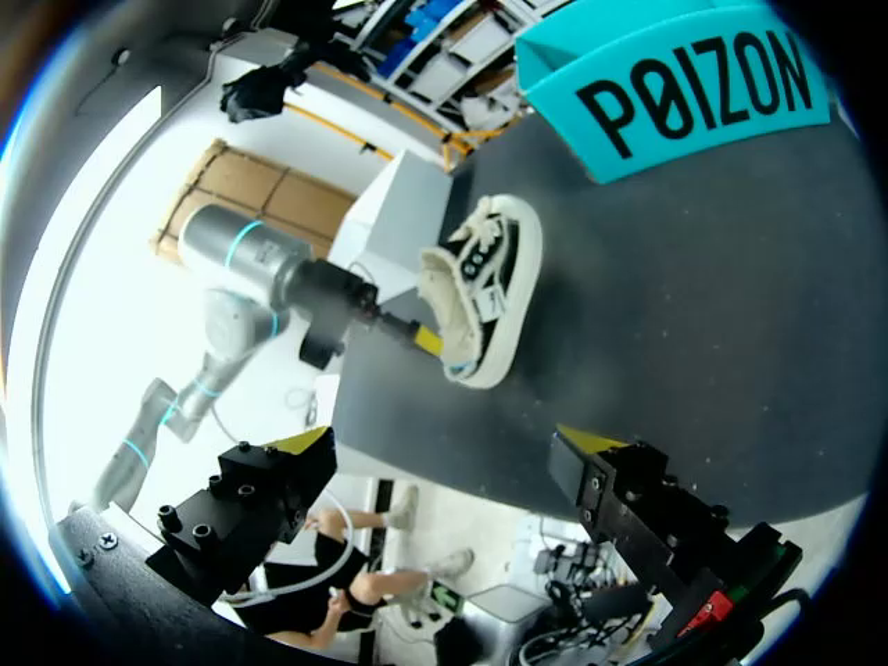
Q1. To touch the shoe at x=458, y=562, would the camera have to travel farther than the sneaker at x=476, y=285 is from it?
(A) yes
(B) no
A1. A

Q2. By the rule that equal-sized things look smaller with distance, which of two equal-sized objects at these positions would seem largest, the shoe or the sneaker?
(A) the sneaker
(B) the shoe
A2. A

